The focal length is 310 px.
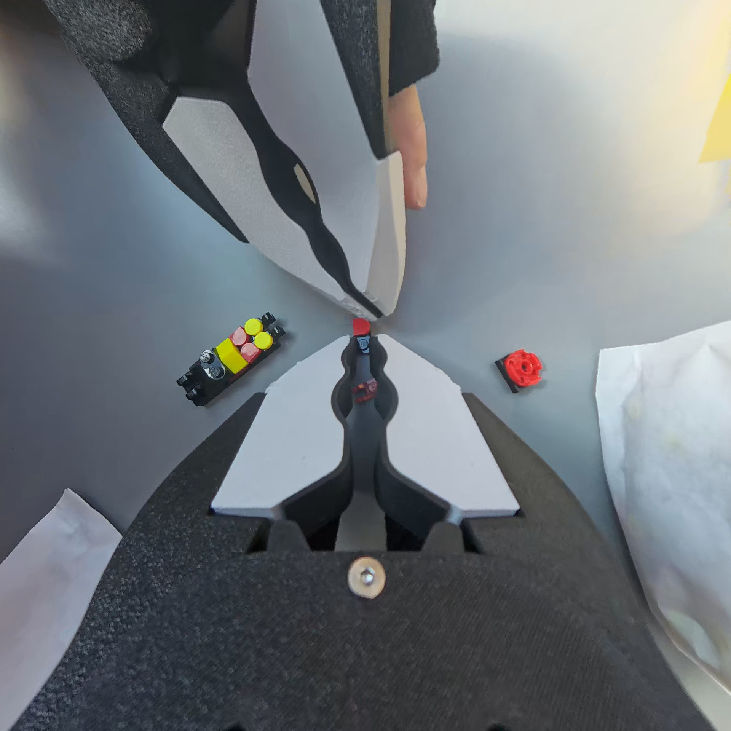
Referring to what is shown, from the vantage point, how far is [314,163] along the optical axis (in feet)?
0.29

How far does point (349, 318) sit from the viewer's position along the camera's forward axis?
14.8 cm

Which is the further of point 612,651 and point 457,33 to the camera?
point 457,33

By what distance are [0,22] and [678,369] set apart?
398mm

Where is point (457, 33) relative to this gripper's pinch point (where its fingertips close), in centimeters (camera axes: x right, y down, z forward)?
(4.9, -16.4, 1.8)

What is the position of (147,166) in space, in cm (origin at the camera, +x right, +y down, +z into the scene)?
(-11.9, -10.9, 16.8)

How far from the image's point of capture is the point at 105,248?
16.4 centimetres

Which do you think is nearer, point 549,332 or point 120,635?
point 120,635

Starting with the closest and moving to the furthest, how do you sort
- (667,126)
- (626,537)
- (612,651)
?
(612,651), (626,537), (667,126)

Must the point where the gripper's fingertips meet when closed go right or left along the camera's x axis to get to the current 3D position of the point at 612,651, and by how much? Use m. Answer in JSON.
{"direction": "right", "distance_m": 0.035}

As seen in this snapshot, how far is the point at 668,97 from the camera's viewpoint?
14.7cm

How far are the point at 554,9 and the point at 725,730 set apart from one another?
0.33 m

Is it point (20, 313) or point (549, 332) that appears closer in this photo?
point (549, 332)

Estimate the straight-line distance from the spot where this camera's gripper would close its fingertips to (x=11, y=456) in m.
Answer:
0.19

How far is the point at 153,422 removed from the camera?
0.15 metres

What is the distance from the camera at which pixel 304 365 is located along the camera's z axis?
106 mm

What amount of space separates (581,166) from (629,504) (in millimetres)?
151

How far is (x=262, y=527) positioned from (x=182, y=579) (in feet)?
0.05

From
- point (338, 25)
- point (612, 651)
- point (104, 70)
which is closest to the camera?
point (612, 651)

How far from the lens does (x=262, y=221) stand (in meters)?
0.11

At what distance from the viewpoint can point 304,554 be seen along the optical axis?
0.05 metres

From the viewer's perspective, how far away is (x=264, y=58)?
76 millimetres

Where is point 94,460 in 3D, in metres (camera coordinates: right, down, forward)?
(-0.133, 0.046, 0.150)

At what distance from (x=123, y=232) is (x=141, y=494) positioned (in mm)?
136

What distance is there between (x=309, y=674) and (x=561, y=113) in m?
0.22

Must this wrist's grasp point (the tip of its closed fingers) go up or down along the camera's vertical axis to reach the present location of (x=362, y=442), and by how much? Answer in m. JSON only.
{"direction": "down", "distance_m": 0.045}

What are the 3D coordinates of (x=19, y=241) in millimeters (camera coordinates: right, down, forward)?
(-191, -68, 169)
